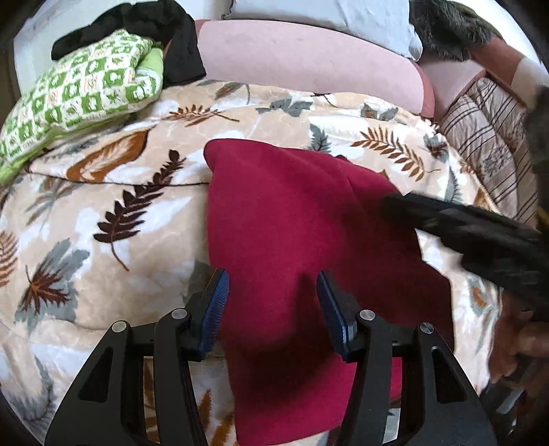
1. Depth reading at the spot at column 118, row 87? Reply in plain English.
The estimated depth of the spot at column 118, row 87 from the camera is 22.9 cm.
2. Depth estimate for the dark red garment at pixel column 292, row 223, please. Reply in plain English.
The dark red garment at pixel column 292, row 223 appears at a camera distance of 14.8 cm.
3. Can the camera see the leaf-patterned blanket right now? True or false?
True.
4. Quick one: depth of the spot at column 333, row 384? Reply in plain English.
From where the picture was taken, the spot at column 333, row 384 is about 9.0 cm away.
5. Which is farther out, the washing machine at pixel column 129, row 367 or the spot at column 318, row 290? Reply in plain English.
No washing machine in view, so I can't say.
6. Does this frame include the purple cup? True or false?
False.
